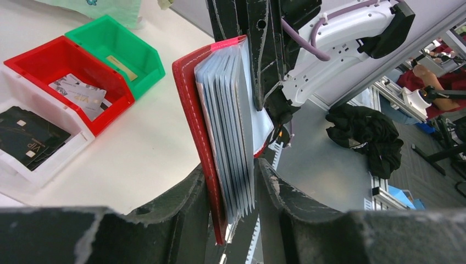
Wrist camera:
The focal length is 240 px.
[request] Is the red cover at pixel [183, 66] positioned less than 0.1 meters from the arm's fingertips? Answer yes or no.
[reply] yes
